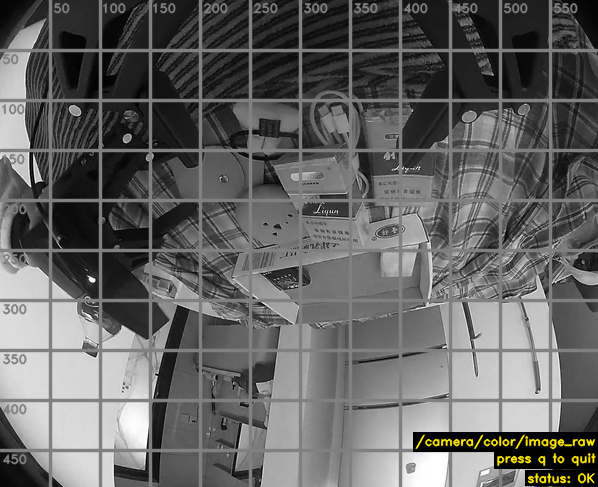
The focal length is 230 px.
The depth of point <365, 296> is 37.9 cm.
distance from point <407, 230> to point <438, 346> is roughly 99.4 cm
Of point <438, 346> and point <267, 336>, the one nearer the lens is point <438, 346>.
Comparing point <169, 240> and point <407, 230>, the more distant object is point <169, 240>.
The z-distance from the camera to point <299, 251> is 26.0 cm.
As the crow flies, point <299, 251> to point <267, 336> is 144.4 cm.
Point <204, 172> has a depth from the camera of 20.8 cm.
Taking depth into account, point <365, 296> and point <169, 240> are 32.2 cm apart.
